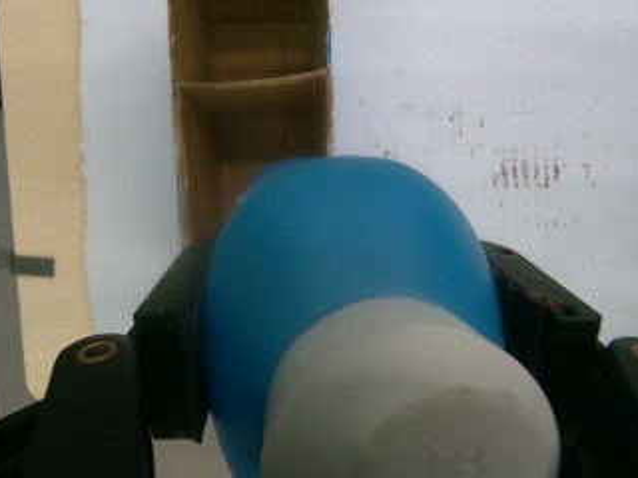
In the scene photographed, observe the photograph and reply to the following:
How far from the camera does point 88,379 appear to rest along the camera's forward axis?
0.200 feet

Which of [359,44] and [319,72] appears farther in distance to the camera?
[359,44]

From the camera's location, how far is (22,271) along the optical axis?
1.488 feet

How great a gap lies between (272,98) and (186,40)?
2.91 inches

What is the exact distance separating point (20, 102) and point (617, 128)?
620mm

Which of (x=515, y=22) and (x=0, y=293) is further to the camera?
(x=0, y=293)

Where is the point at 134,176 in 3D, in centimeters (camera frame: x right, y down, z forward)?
(-19.1, -6.5, 44.0)

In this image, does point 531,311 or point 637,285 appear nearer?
point 531,311

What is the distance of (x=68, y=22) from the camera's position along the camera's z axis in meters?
0.42

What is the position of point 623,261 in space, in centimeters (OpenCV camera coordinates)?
(32.7, 2.5, 47.6)

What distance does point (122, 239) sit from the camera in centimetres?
44.7

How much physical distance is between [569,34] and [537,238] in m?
0.21

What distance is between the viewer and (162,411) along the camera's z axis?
0.244 feet

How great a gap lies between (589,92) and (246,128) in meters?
0.35

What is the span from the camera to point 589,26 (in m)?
0.45

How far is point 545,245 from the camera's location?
0.47 meters

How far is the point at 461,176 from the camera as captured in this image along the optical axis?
1.483 ft
